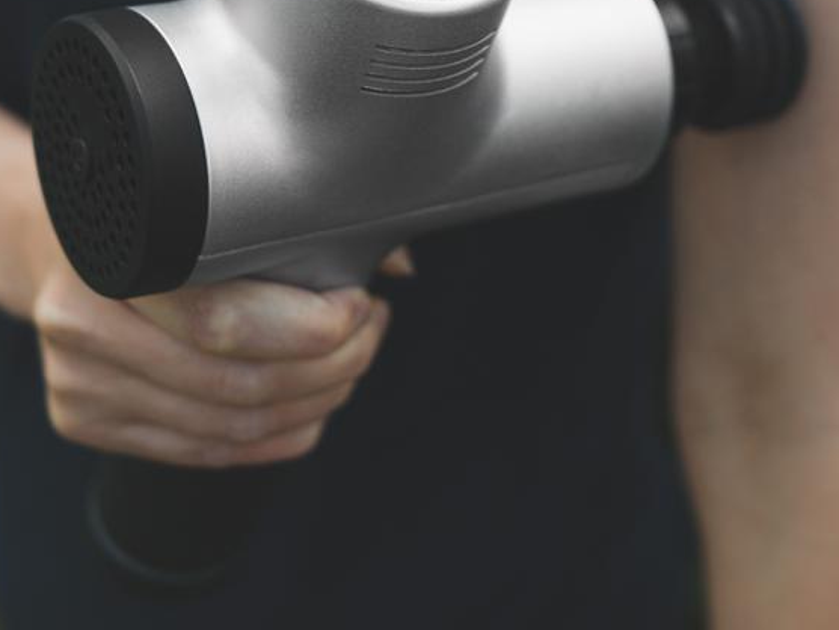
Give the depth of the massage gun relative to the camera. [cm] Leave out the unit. 49.3
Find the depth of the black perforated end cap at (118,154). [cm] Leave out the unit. 47.8
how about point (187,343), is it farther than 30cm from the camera Yep
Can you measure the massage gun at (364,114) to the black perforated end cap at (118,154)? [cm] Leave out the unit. 5.4
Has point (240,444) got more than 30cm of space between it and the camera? Yep
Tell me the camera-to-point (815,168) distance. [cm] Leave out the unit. 56.9
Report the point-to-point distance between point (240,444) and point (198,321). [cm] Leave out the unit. 5.3
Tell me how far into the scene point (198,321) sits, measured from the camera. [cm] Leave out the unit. 51.8
